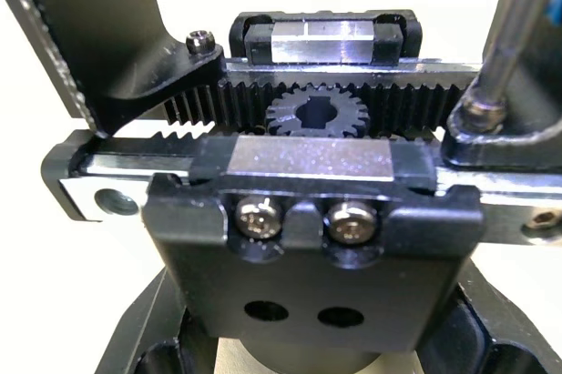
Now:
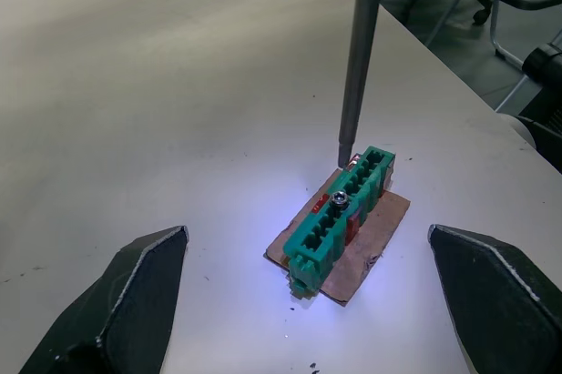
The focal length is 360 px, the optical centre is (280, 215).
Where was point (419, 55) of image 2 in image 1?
out of view
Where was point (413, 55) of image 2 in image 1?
out of view
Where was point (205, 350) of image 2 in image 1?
out of view
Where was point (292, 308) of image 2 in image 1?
out of view
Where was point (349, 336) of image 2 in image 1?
out of view
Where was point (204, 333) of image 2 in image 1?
out of view
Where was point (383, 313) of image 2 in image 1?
out of view
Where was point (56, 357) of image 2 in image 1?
on the gripper
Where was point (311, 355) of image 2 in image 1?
out of view
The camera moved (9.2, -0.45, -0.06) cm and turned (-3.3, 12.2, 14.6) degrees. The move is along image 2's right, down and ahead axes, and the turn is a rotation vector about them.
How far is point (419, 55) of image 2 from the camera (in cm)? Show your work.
In image 1: out of view, so can't triangulate
Estimated depth ≈ 16.5 cm
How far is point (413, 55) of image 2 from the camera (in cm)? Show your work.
In image 1: out of view, so can't triangulate
Estimated depth ≈ 16.6 cm
